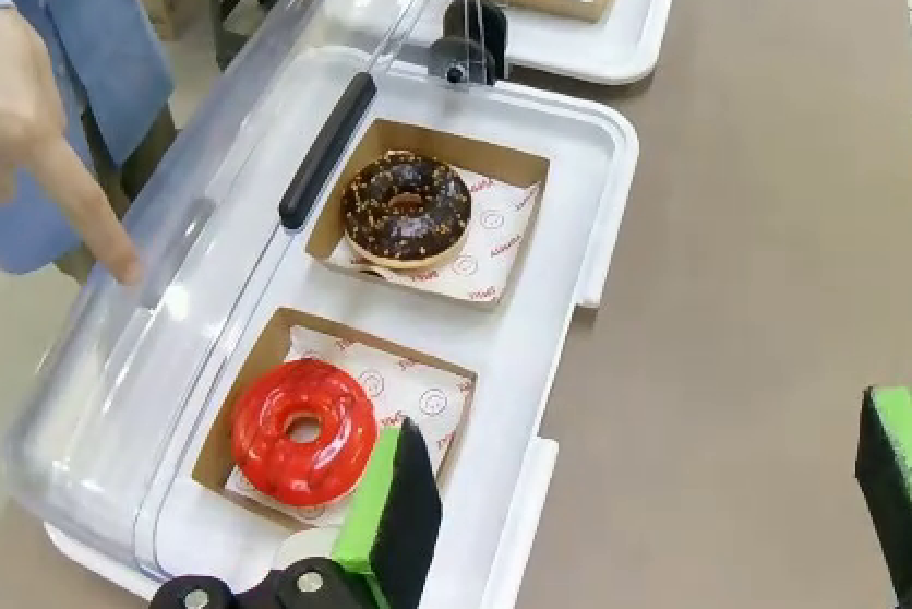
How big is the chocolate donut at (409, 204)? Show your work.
Actual span ≈ 8.9 cm
Edges: (343, 210), (470, 210)
Span in pixels = 470 - 343 = 127 px
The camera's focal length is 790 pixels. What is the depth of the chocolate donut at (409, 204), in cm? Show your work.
Distance from the camera = focal length × actual span / span in pixels = 790 × 8.9 / 127 = 55.4 cm
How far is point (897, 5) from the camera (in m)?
0.797
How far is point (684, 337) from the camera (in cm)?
53.9
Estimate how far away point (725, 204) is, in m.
0.614
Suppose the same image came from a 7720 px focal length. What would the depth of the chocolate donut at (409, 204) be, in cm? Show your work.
Distance from the camera = focal length × actual span / span in pixels = 7720 × 8.9 / 127 = 541.0 cm
